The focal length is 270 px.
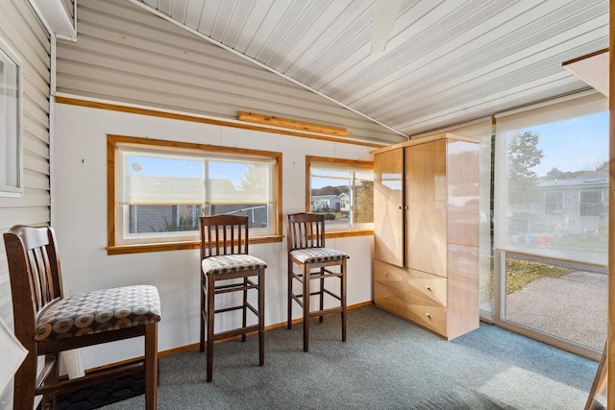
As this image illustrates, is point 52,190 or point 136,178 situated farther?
point 136,178

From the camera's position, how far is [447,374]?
6.88ft

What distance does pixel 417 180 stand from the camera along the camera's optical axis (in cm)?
290

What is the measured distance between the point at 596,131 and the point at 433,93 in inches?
53.0

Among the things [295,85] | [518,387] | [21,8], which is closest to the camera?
[21,8]

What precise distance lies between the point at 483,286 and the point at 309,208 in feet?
7.05

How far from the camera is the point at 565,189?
243cm

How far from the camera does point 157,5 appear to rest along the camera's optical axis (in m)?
2.26

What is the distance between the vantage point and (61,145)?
2.03 meters

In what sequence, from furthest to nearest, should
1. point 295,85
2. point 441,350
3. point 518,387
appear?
point 295,85, point 441,350, point 518,387

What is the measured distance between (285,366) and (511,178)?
2875 mm

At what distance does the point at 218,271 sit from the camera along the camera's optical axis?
2.02m

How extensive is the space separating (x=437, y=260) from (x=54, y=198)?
10.9 feet

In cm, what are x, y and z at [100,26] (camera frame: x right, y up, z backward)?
(-163, 141, -212)

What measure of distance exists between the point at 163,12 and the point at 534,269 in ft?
13.8

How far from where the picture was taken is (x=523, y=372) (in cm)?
214

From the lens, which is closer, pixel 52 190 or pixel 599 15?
pixel 599 15

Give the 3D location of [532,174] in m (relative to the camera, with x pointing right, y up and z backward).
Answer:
(2.22, 0.30, -2.66)

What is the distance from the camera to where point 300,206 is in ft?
9.98

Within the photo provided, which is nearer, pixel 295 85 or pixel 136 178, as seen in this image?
pixel 136 178

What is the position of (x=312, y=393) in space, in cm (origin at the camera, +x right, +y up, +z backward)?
(4, -132, -189)

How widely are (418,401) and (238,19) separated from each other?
3189 mm

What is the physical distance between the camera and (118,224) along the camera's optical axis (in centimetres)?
224
